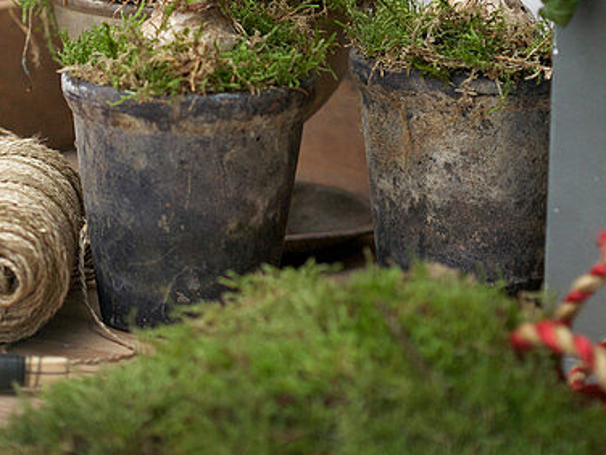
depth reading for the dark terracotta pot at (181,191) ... 1.058 m.
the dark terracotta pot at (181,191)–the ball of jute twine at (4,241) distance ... 0.076 m.
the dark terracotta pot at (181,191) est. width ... 0.112 m.
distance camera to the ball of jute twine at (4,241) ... 1.050 m.
